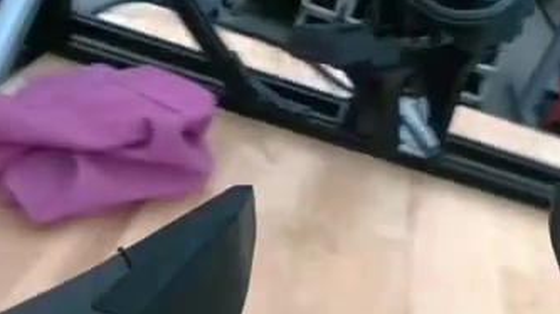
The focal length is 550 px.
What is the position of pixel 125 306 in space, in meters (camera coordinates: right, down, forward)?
(-0.017, 0.017, 0.065)

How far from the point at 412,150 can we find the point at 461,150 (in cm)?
8.0

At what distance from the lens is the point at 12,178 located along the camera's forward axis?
441mm

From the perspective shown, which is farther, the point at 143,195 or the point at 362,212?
the point at 362,212

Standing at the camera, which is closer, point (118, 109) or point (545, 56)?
point (118, 109)

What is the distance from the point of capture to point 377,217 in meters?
0.53

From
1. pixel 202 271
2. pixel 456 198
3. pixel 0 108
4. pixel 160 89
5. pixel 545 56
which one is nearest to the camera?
pixel 202 271

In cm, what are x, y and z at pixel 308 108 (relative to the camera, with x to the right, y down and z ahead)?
(3.4, -5.6, 62.4)

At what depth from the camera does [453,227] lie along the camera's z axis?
547 millimetres

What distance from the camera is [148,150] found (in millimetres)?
457

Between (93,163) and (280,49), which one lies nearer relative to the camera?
(93,163)

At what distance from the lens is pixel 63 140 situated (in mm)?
447

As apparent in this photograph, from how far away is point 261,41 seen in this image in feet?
2.47

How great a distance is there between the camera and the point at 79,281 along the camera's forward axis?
0.07 m

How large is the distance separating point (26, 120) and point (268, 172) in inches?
8.56

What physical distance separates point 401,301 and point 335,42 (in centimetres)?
24.3

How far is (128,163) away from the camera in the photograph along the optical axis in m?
0.46

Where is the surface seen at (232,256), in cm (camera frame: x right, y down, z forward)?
(-0.7, 1.6, 9.4)

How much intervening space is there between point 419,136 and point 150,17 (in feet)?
1.22

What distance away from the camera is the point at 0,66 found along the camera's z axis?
540mm

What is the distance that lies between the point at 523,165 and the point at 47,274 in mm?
517

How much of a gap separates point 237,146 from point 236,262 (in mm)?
479

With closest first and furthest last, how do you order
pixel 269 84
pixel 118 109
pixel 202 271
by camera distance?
pixel 202 271, pixel 118 109, pixel 269 84
